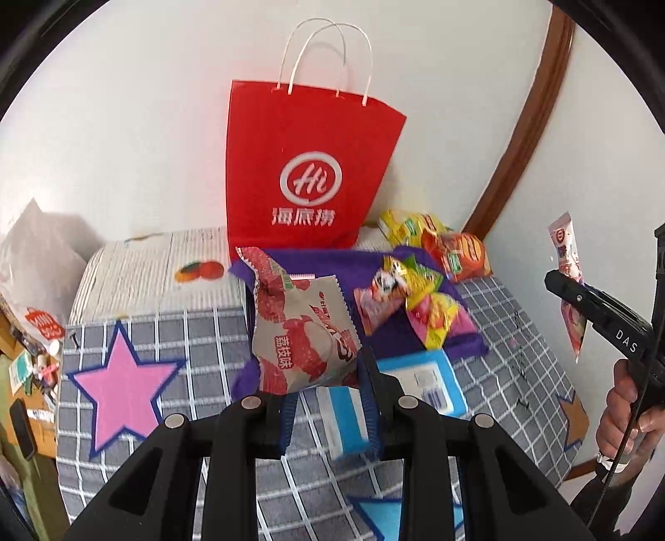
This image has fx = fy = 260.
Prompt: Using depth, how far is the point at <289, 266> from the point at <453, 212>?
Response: 53.1 centimeters.

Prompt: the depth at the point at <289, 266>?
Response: 39.1 centimeters.

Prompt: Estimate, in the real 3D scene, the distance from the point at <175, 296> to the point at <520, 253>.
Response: 82.6 centimeters.

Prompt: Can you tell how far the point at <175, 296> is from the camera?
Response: 32.8 centimeters.

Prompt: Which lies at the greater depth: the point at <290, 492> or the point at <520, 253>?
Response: The point at <520, 253>.

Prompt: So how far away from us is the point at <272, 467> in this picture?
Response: 21.3 centimeters.

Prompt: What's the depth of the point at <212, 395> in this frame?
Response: 25.1 centimeters.

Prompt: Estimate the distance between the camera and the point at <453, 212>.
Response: 65.3 centimeters.

